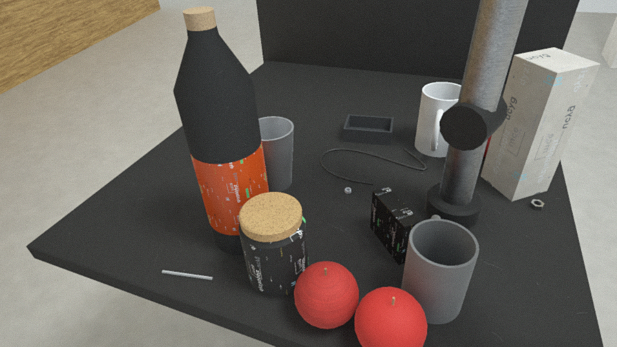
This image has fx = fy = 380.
The distance from the camera to the surface at [337, 148] is 0.724 metres.
The distance between the lens and the surface at [399, 308] is 0.371 metres.
The Euclidean distance from the bottle at pixel [220, 127] to the mug at pixel [434, 114] measures 0.399 metres.
The box at pixel [537, 120] is at a depth of 0.506 metres.
